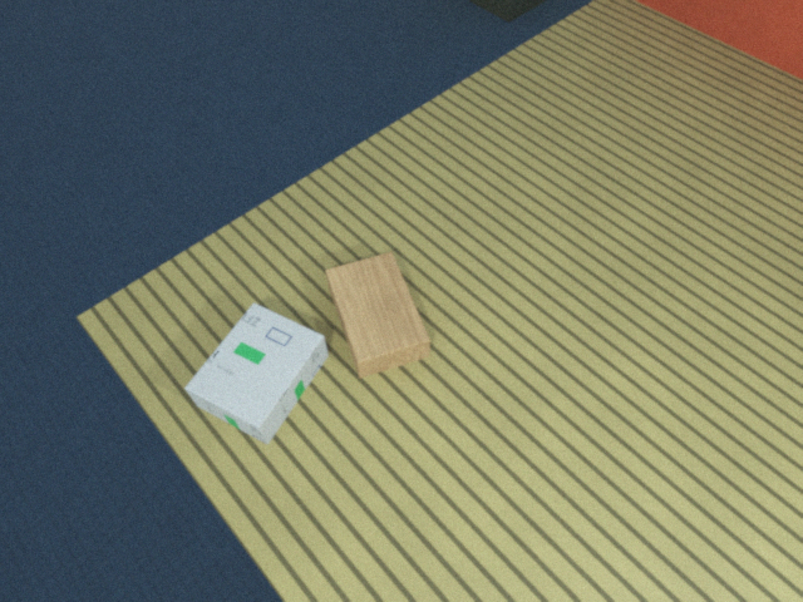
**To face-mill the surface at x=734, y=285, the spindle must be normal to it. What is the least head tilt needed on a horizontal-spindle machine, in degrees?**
90°.

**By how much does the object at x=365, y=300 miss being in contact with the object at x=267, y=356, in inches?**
0.8 inches.

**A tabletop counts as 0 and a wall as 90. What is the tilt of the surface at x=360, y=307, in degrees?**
0°.

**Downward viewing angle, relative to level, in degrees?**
56°.

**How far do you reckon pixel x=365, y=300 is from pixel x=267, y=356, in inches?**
3.8 inches.

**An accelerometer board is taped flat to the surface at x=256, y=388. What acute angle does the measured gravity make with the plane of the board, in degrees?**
90°.

